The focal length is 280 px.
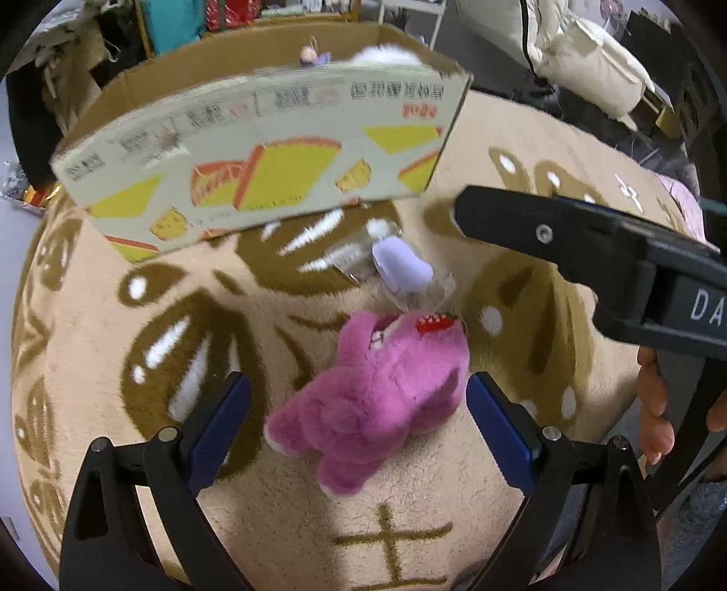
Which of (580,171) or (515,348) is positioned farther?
(580,171)

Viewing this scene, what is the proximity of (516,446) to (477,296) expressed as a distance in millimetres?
141

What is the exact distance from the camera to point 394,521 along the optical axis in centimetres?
13.1

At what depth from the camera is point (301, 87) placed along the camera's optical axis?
0.102m

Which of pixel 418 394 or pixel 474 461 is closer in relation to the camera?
pixel 418 394

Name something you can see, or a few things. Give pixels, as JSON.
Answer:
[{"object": "beige rug", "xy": [500, 523]}]

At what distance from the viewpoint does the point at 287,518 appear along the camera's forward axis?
0.125m

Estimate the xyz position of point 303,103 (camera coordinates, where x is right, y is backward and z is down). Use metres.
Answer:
(-0.027, -0.111, -0.094)

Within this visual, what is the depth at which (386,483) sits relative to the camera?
14.1cm

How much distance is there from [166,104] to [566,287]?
0.316 metres

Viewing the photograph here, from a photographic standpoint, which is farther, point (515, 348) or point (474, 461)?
point (515, 348)

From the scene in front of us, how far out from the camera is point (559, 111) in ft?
3.402

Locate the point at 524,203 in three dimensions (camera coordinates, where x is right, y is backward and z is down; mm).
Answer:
(49, -70, -27)

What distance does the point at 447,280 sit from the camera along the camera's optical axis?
0.639 feet

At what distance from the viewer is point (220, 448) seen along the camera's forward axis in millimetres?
76

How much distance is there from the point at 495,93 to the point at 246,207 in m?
1.668

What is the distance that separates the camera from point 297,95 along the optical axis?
4.15 inches

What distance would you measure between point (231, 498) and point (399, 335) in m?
0.143
